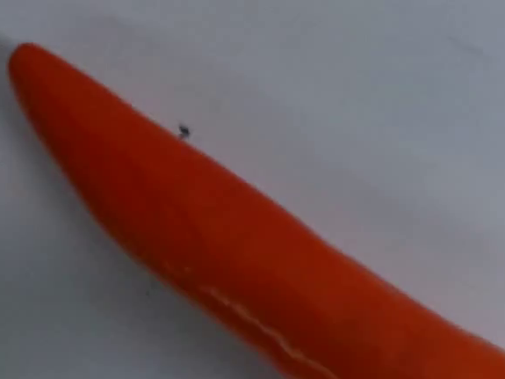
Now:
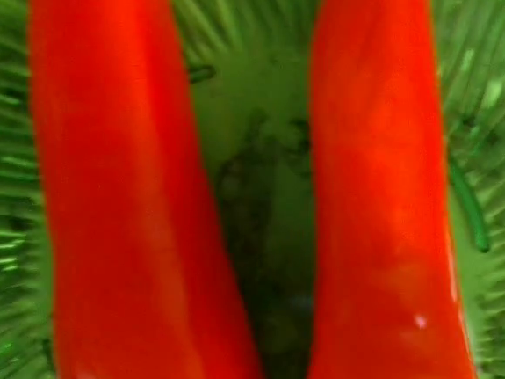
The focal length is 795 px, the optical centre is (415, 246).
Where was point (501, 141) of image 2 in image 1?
out of view
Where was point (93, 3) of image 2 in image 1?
out of view
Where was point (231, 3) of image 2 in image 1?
out of view
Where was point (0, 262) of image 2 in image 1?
out of view
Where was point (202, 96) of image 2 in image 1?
out of view
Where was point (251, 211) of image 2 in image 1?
out of view
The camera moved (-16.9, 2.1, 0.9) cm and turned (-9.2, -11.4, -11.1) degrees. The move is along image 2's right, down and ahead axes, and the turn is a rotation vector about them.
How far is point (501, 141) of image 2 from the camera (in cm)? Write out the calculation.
Same point in image 1: out of view, so can't triangulate
Estimated depth ≈ 17.8 cm
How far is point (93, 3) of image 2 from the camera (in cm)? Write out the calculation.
Same point in image 1: out of view, so can't triangulate
Estimated depth ≈ 14.8 cm
